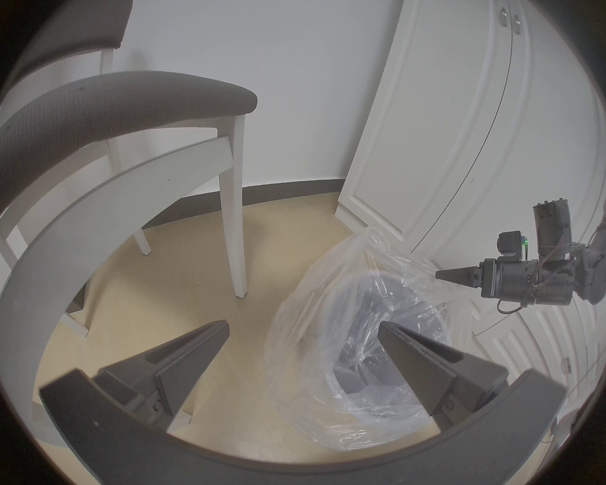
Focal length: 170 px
Q1. Looking at this photo, is the point at (230, 144) or the point at (292, 260) farther from where the picture was taken?
a) the point at (292, 260)
b) the point at (230, 144)
A1. a)

Q2. Given the point at (355, 217) and the point at (395, 157), return the one closer to the camera.
a) the point at (395, 157)
b) the point at (355, 217)
A2. a)

Q3. Estimate depth: the point at (423, 228).
a) 232 cm
b) 48 cm
c) 106 cm
A3. b)

Q4. Judging from the image, how far is the point at (395, 157) from the point at (272, 252)?
a) 78 cm
b) 112 cm
c) 160 cm
d) 55 cm
A4. d)

Q5. What's the depth to the point at (272, 252)?
a) 27 cm
b) 57 cm
c) 13 cm
d) 6 cm
A5. b)

Q6. How far would I have to move to get from the point at (230, 144) to the point at (355, 217) in a straight line?
a) 131 cm
b) 65 cm
A6. b)

Q7. Length of the straight line joining the point at (292, 260) and the point at (254, 259)?
a) 13 cm
b) 6 cm
c) 27 cm
A7. a)

